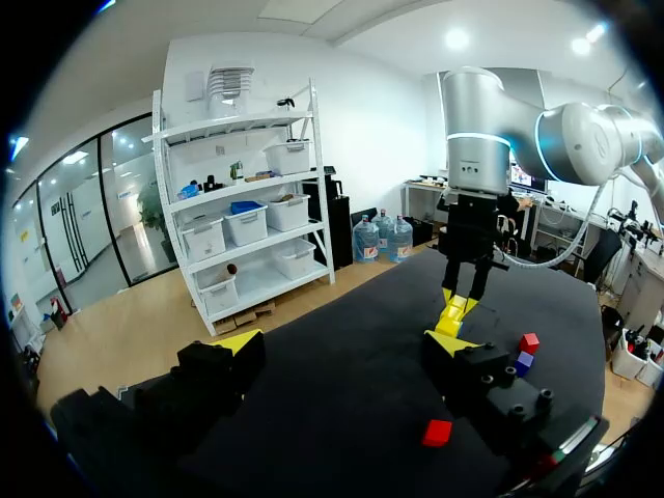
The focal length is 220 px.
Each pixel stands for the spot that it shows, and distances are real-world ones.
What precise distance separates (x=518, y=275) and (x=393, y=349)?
492 millimetres

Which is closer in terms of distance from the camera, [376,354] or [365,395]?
[365,395]

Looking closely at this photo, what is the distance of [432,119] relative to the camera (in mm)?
2597

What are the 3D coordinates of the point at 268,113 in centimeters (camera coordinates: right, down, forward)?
(-49.9, -94.6, 119.7)

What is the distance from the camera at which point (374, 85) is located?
2004 millimetres

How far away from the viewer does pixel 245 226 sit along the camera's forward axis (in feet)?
4.317

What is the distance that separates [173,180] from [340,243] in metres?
1.561

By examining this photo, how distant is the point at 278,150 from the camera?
1309 mm

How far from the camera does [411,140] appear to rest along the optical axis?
258.3 cm

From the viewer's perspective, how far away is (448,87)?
216 millimetres

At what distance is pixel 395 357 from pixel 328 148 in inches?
79.22

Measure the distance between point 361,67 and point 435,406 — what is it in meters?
2.846

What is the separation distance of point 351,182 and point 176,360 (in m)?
2.242

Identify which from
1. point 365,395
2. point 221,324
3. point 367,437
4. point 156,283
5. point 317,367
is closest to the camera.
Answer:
point 367,437

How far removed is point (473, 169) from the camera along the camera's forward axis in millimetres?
228

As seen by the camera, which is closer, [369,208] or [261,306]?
[261,306]

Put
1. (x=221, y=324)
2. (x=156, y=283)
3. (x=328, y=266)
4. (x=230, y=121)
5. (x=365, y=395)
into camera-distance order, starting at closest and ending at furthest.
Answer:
(x=365, y=395) → (x=230, y=121) → (x=221, y=324) → (x=328, y=266) → (x=156, y=283)

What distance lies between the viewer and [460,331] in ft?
1.223

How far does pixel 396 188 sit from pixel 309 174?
152.3cm

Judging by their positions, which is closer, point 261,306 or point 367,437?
point 367,437

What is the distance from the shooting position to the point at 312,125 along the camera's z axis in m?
1.352

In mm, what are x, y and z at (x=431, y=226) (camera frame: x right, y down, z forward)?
(1031, -311, 2374)

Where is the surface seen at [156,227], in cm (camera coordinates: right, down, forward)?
(-240.8, -33.5, 205.8)
